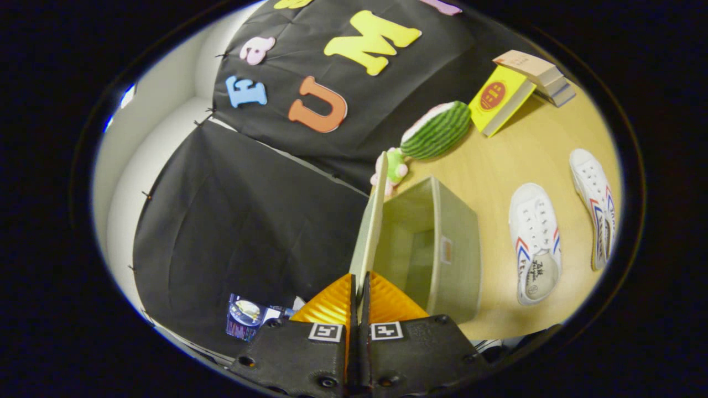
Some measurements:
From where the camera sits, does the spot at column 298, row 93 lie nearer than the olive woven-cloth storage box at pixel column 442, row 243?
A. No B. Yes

A.

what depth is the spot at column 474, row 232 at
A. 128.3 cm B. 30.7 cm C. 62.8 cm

B.

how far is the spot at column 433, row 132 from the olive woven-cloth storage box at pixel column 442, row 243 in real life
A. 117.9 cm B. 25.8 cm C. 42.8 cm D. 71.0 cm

C.

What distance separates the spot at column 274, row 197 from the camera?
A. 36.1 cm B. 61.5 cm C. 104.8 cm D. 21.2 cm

C.

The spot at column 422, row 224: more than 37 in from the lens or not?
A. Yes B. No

B.

